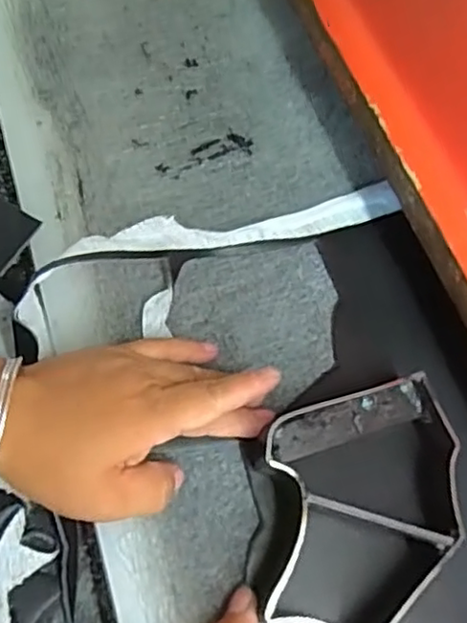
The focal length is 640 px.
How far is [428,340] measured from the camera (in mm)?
440

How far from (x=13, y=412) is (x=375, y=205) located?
11.31 inches

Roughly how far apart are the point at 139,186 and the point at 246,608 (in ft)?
0.843

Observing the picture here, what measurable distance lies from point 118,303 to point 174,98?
0.563 feet

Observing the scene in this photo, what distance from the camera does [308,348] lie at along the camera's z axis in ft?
1.378

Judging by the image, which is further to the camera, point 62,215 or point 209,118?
point 209,118

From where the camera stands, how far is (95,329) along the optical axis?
1.292 feet

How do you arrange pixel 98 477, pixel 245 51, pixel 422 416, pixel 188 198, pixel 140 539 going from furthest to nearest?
pixel 245 51 → pixel 188 198 → pixel 422 416 → pixel 140 539 → pixel 98 477

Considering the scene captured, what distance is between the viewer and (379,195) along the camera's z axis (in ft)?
1.542

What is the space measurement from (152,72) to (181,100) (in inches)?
1.31

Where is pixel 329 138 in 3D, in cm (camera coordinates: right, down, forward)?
(7.4, -13.4, 48.5)

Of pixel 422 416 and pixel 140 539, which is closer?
pixel 140 539

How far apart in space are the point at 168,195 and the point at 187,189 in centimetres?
1.5

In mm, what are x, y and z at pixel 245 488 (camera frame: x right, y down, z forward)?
(5, 97, 383)

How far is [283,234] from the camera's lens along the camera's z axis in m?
0.443

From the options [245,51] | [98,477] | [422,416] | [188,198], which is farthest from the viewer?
[245,51]

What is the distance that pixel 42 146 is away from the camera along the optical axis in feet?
1.398

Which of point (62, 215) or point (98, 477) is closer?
point (98, 477)

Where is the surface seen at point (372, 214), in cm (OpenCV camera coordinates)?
(9.9, -7.1, 46.5)

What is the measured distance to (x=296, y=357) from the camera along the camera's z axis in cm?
41.6

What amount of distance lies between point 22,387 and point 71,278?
0.099 m

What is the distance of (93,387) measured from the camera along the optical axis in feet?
1.081

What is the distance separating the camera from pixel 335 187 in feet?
1.527
